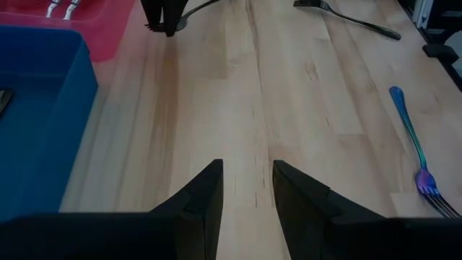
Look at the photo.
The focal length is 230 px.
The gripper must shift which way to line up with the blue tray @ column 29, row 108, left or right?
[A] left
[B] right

[A] left

